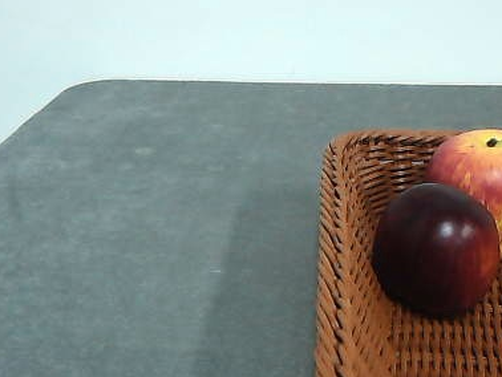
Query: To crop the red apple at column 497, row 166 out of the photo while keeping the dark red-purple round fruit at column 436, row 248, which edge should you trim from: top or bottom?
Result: Top
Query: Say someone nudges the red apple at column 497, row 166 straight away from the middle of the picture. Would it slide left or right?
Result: Right
